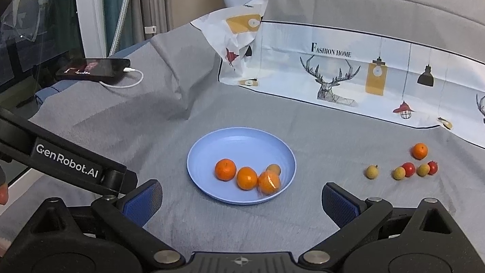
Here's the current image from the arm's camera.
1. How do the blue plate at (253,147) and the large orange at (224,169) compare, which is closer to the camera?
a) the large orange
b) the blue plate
a
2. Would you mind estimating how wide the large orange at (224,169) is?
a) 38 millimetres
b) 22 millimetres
a
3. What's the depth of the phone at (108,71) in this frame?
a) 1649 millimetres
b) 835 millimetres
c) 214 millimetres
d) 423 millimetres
d
